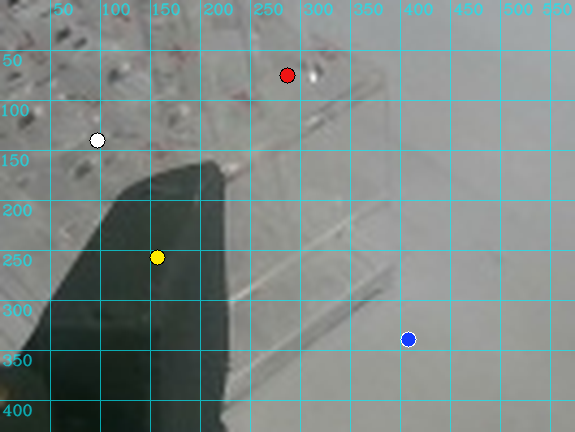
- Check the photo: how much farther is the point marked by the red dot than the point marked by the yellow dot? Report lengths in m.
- Roughly 0.129 m.
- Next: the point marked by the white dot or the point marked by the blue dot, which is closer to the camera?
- The point marked by the white dot.
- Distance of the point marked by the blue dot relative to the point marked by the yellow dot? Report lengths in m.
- Roughly 0.170 m.
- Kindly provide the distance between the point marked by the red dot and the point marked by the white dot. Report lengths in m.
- Roughly 0.044 m.
